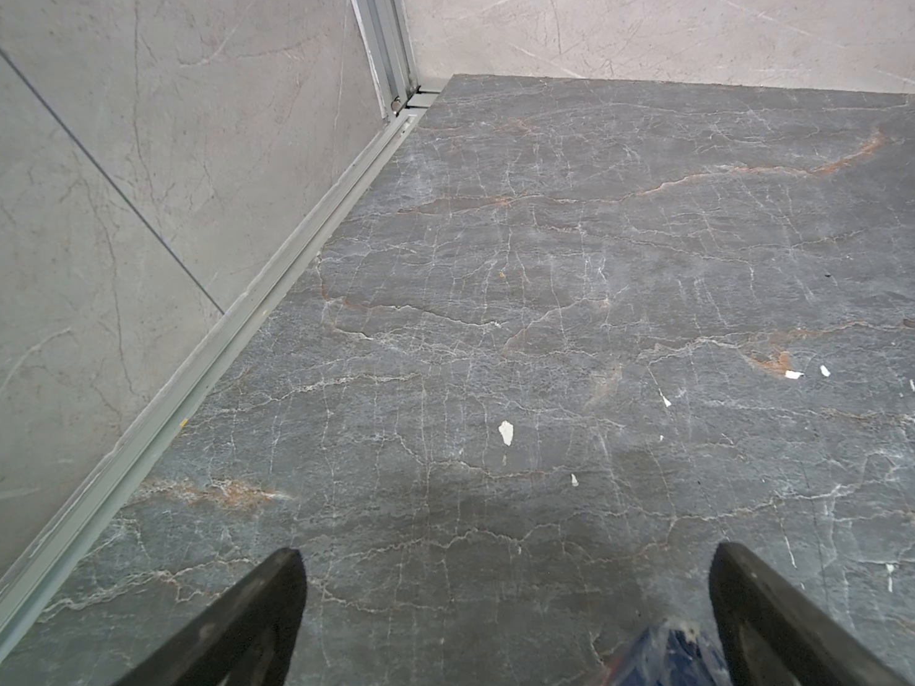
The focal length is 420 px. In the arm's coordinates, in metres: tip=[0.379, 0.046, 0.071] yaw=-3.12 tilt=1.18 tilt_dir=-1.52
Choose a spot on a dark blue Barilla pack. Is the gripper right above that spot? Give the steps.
Dark blue Barilla pack: at (668, 683)
Going straight down, the gripper lands at: (519, 627)
Gap right in the image ≈ 0.038 m
Gap up in the image ≈ -0.017 m
Image right, in the arm's axes = (cos(yaw), sin(yaw)) = (cos(-3.12), sin(-3.12)) = (-1.000, -0.022)
Image up, in the arm's axes = (-sin(yaw), cos(yaw)) = (0.022, -1.000)
Move = gap right × image right + gap up × image up = 0.038 × (-1.000, -0.022) + (-0.017) × (0.022, -1.000) = (-0.038, 0.016) m
Target = tip + move = (0.379, 0.046) + (-0.038, 0.016) = (0.341, 0.062) m
Length of the move = √((-0.038)² + 0.016²) = 0.041 m
Lined up (within 0.02 m)? 0.041 ≥ 0.02, so no
